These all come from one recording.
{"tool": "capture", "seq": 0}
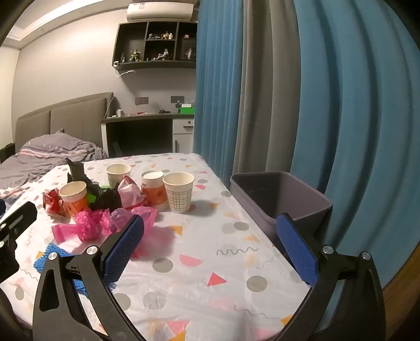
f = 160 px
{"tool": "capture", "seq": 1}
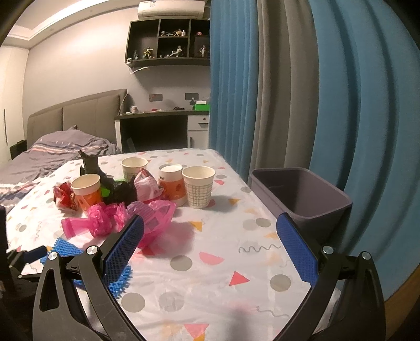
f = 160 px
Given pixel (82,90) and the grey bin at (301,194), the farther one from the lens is pixel (82,90).
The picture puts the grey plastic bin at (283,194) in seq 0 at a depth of 51cm.
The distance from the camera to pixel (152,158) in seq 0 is 70cm.
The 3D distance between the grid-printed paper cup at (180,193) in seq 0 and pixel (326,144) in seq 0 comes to 39cm.
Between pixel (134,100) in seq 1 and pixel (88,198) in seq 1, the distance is 191cm.
